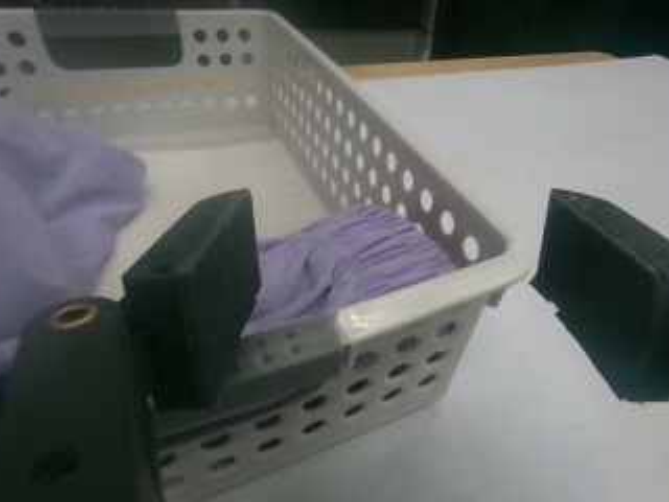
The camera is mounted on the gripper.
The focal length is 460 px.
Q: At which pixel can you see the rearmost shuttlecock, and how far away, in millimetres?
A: I'd need a view that shows the rearmost shuttlecock, and this one doesn't.
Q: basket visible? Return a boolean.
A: true
